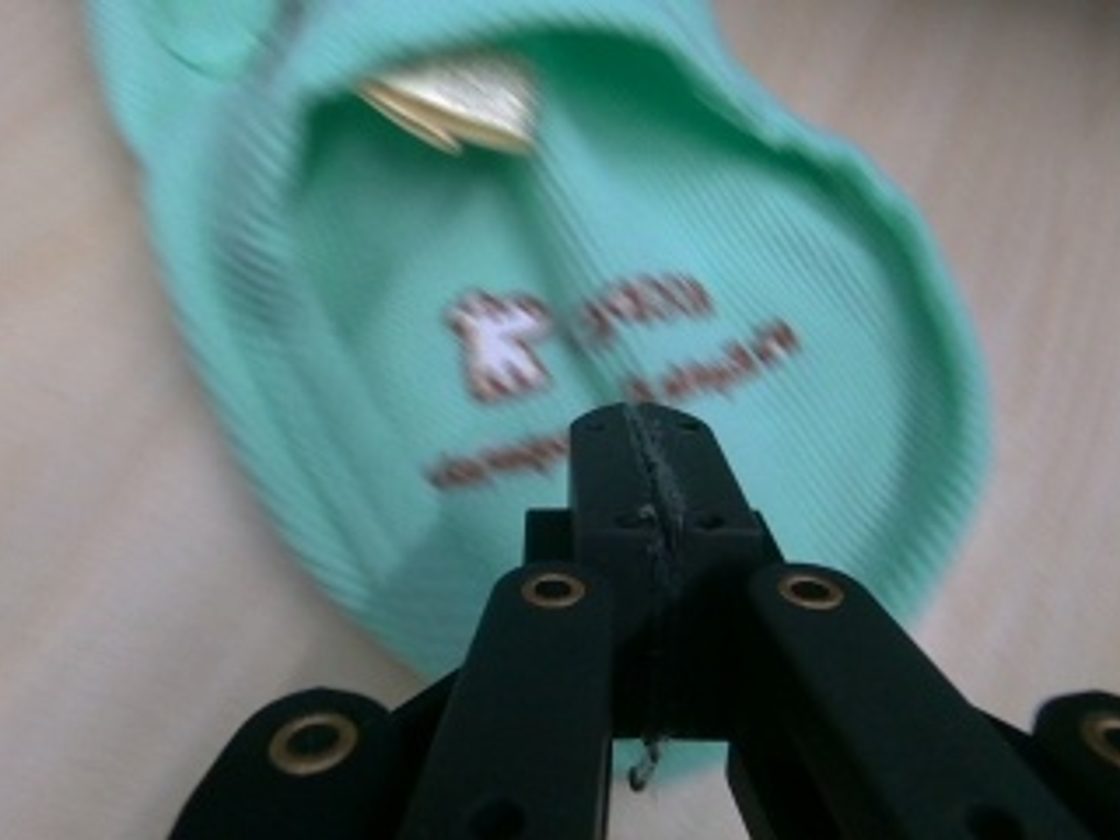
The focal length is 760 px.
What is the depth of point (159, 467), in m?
0.136
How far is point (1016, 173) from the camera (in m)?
0.199
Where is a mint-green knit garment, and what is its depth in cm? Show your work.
Position in the image: (428, 299)
Edge pixels: (192, 347), (935, 253)
Span in pixels = √((935 - 192)² + (347 - 253)²) = 749 px
Physical span ≈ 16.1 cm
Depth = focal length × physical span / span in pixels = 760 × 16.1 / 749 = 16.3 cm
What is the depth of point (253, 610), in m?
0.130
